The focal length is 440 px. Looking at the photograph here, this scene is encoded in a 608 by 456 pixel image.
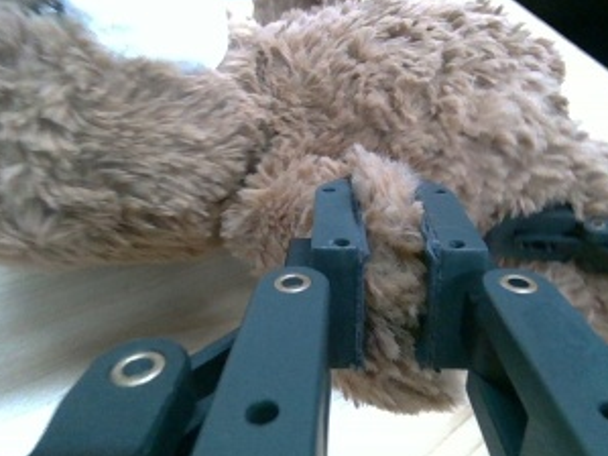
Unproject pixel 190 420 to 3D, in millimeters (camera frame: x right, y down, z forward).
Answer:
(-16, 27, 63)

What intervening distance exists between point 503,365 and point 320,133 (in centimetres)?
9.5

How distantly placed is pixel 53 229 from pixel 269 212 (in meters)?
0.062

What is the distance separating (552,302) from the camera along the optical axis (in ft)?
0.218

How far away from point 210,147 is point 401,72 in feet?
0.209

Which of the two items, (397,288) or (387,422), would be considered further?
(387,422)

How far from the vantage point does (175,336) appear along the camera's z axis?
199mm

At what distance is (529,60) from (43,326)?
0.713 feet

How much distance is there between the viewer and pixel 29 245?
132mm

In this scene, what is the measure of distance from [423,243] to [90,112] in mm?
95

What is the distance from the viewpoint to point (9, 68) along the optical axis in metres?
0.117

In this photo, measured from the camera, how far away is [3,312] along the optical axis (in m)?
0.193

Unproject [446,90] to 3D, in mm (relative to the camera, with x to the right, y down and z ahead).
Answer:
(46, -44, 136)

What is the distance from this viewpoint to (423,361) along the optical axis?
0.089 metres

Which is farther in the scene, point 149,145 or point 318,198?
point 149,145

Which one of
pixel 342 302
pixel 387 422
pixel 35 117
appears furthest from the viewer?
pixel 387 422

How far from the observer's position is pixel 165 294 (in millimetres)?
210

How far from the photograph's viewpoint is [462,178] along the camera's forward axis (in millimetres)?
135

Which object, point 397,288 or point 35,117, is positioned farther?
point 35,117

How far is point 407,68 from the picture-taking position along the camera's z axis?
0.139 m

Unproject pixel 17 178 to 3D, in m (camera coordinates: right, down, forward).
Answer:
(-0.073, -0.013, 0.122)

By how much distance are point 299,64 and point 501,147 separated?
71 mm

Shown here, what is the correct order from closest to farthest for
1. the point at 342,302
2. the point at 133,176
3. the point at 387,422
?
1. the point at 342,302
2. the point at 133,176
3. the point at 387,422
